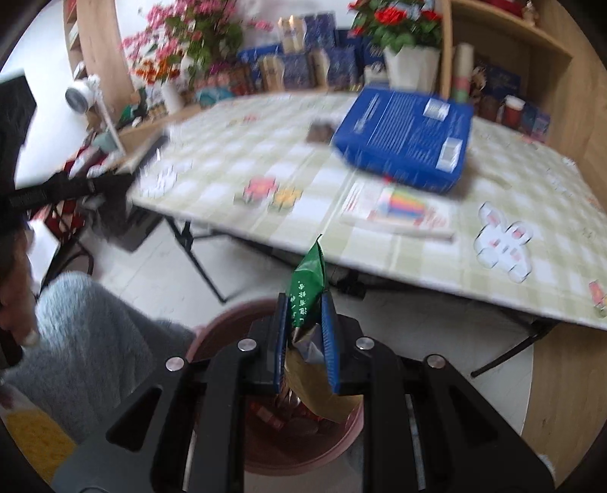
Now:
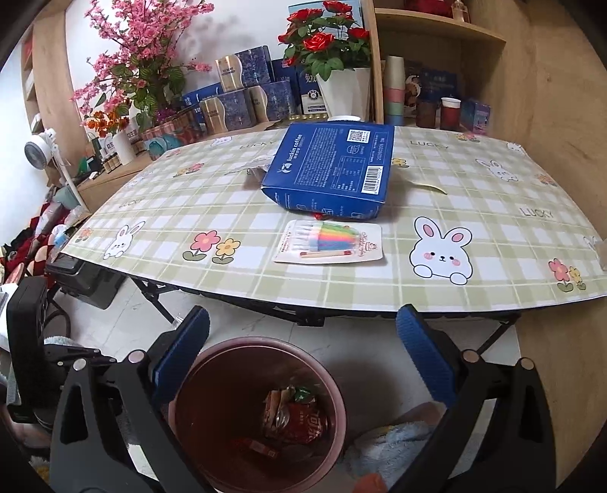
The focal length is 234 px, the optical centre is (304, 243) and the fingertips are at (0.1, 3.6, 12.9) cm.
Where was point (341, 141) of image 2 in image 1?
[418, 112]
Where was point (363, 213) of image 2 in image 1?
[436, 186]
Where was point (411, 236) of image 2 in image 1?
[476, 222]
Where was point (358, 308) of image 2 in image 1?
[423, 283]
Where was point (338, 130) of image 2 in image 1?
[416, 99]
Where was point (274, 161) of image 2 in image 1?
[346, 119]
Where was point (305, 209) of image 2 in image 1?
[376, 171]
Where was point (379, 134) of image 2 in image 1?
[458, 110]
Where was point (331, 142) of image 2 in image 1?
[408, 110]
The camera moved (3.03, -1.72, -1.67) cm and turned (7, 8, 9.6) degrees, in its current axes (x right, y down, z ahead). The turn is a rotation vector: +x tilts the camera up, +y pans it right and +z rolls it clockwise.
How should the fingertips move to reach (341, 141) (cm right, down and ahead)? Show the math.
Match in image 1: (418, 112)
Lens distortion: too large to triangulate
Depth by eye ≈ 27.1 cm
Right of the camera ≈ 4.7 cm
Down from the camera ≈ -12.7 cm
From the fingertips = (right, down, depth) - fingertips = (4.7, -12.7, 27.1) - (0.1, 3.6, 12.9) = (4.6, -16.3, 14.2) cm
Would the fingertips close on that exact spot? no
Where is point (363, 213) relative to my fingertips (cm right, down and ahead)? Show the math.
Match in image 1: (436, 186)
Lens distortion: too large to triangulate
Depth by eye ≈ 24.4 cm
Right of the camera ≈ 6.4 cm
Down from the camera ≈ -3.1 cm
From the fingertips = (right, down, depth) - fingertips = (6.4, -3.1, 24.4) - (0.1, 3.6, 12.9) = (6.3, -6.7, 11.5) cm
Would the fingertips close on that exact spot? no
